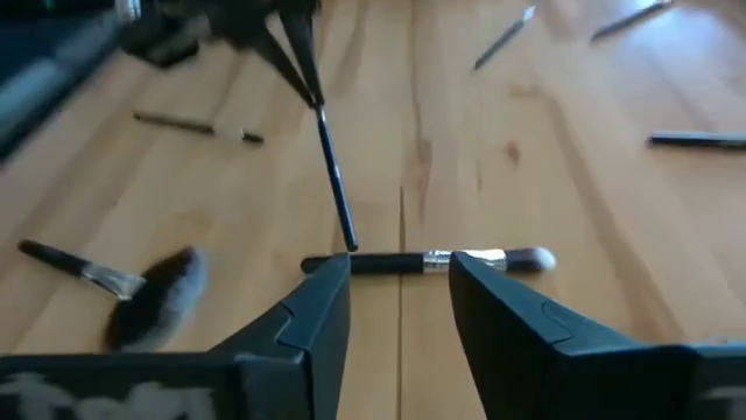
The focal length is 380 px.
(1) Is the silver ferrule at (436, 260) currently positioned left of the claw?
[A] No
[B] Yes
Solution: A
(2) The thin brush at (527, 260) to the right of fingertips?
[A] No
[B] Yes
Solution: B
